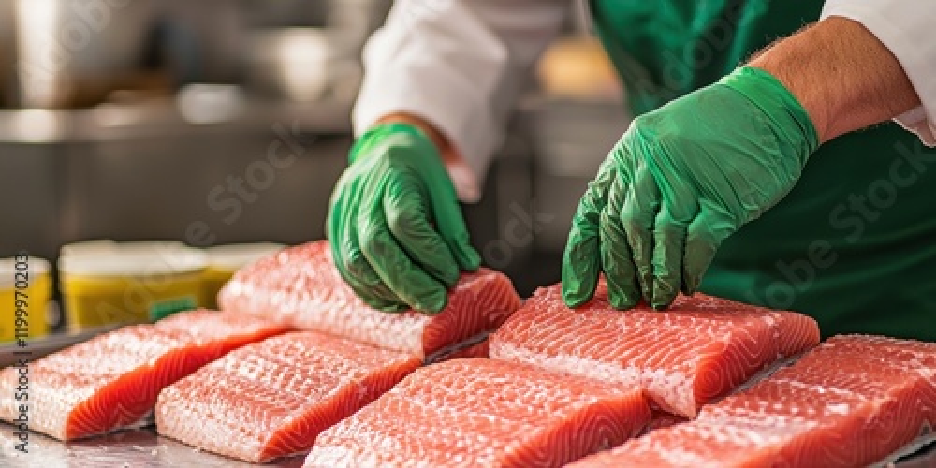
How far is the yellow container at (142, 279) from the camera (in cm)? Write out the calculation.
Opposite edges: (59, 280), (208, 264)
Real span: about 33.0 cm
Span in the image = sqrt((208 - 59)^2 + (280 - 264)^2) = 150 px
Focal length: about 1370 px
Distance from the camera = focal length * real span / span in the image = 1370 * 33.0 / 150 = 301.4 cm
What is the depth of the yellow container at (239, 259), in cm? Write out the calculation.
Opposite edges: (206, 307), (279, 243)
Real span: about 22.3 cm
Span in the image = sqrt((279 - 206)^2 + (307 - 243)^2) = 97 px
Distance from the camera = focal length * real span / span in the image = 1370 * 22.3 / 97 = 315.0 cm
